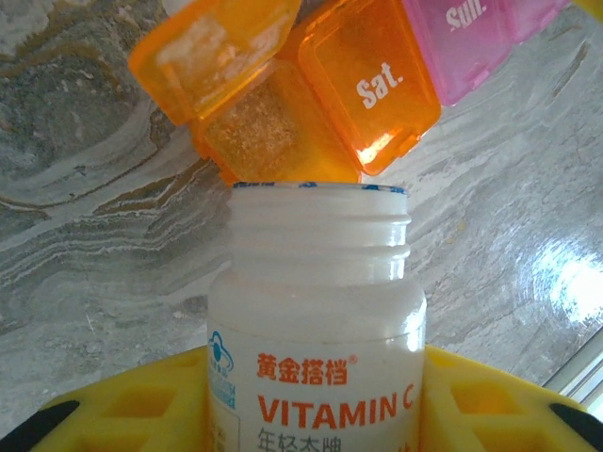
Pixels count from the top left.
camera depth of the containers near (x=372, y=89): 8.8 cm
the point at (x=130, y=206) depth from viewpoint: 9.7 cm
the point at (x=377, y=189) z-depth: 6.8 cm
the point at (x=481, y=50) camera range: 9.9 cm
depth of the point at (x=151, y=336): 11.3 cm
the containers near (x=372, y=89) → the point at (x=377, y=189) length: 3.3 cm
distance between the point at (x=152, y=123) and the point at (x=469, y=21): 8.5 cm
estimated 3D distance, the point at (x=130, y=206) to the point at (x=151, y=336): 4.2 cm
